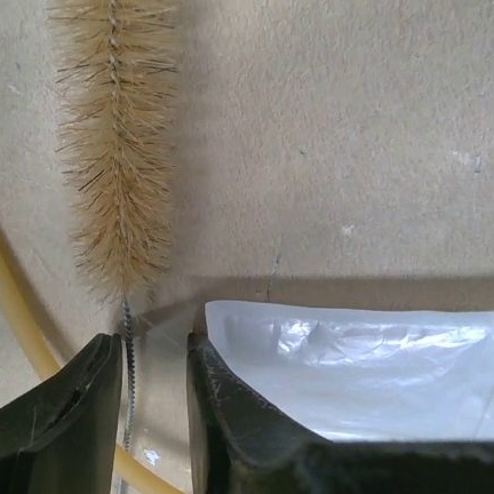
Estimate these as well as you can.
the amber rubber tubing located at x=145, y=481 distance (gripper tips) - 63mm
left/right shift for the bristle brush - 8mm left
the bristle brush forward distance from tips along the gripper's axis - 37mm
